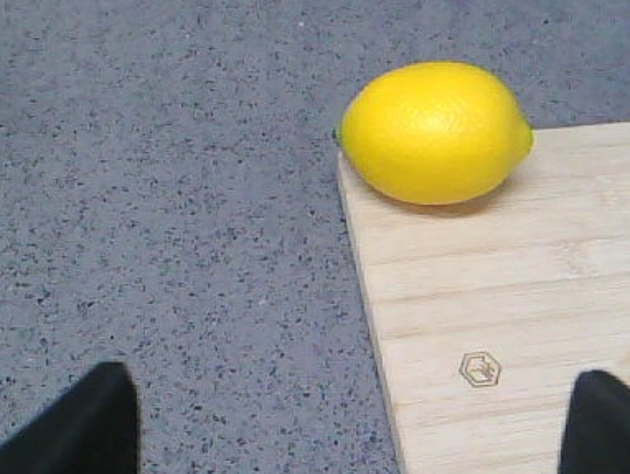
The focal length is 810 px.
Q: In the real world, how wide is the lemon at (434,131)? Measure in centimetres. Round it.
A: I'd estimate 8 cm.
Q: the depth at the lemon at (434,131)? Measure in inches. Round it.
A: Somewhere near 14 in.
